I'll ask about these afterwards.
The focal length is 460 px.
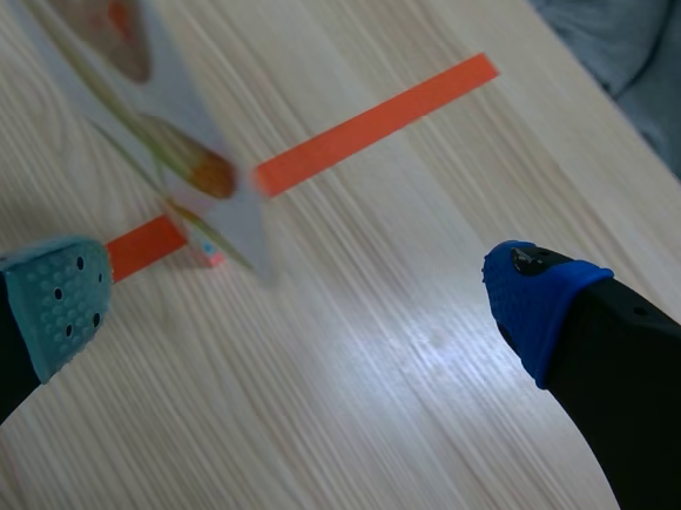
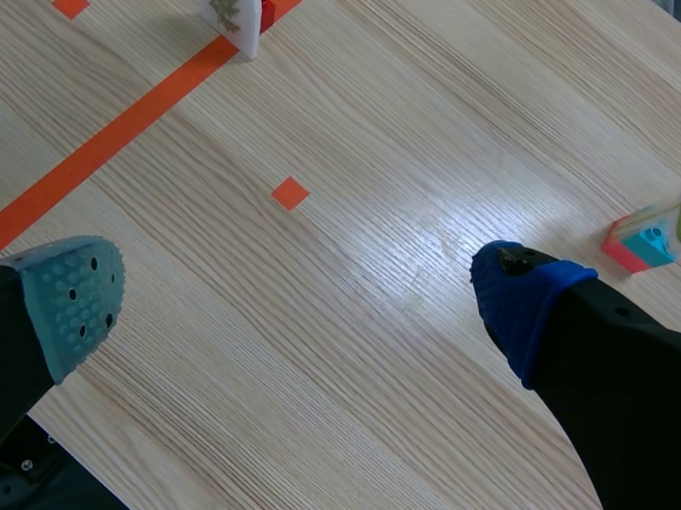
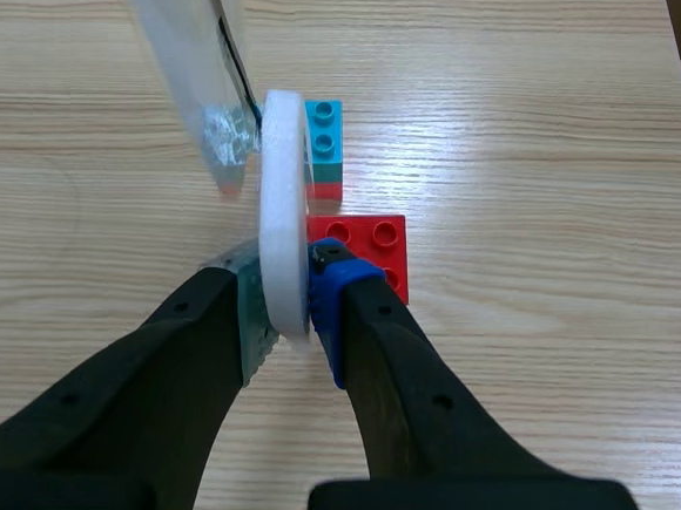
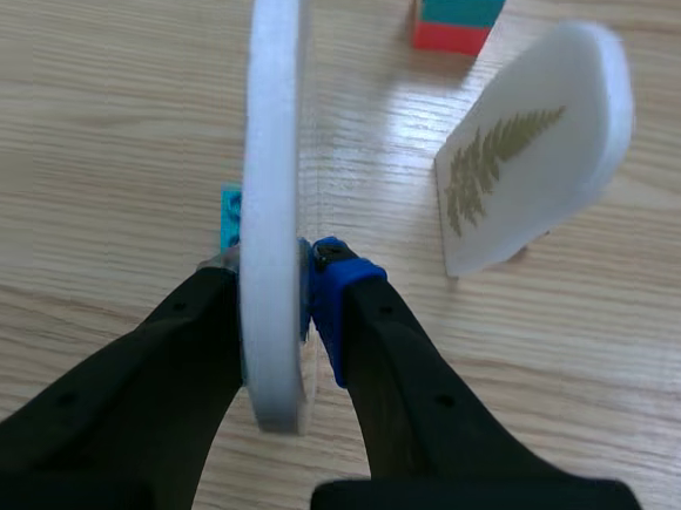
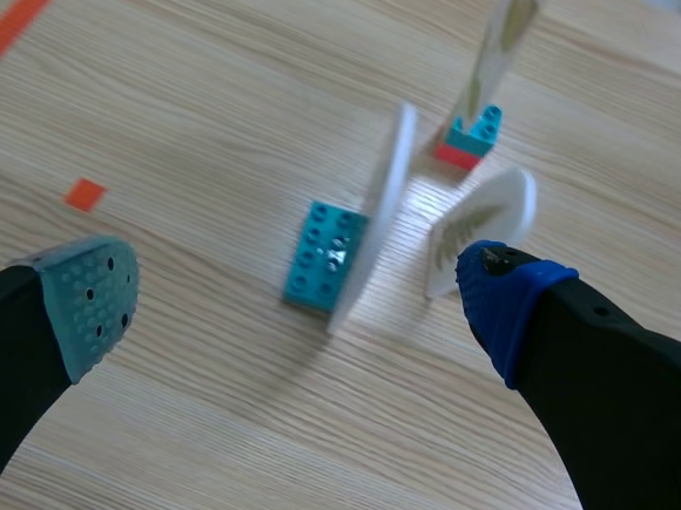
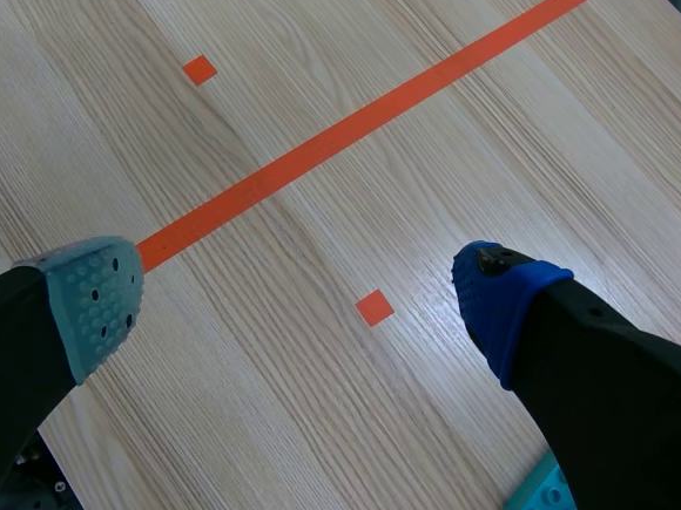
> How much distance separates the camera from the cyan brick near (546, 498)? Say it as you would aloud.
twenty-eight centimetres
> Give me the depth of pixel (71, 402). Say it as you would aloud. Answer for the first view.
twenty-one centimetres
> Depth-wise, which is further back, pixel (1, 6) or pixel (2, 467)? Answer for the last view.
pixel (1, 6)
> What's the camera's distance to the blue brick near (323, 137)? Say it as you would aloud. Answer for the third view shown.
twenty centimetres
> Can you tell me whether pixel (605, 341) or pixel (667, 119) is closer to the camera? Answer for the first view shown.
pixel (605, 341)
